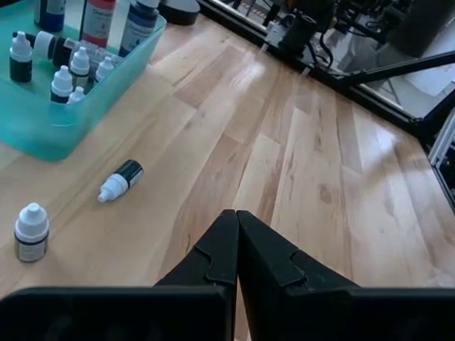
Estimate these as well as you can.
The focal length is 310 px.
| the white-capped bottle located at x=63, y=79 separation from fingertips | 25 cm |
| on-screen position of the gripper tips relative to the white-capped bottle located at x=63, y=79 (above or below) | below |
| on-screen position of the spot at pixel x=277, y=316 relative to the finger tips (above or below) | below |
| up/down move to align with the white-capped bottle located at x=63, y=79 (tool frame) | up: 4 cm |
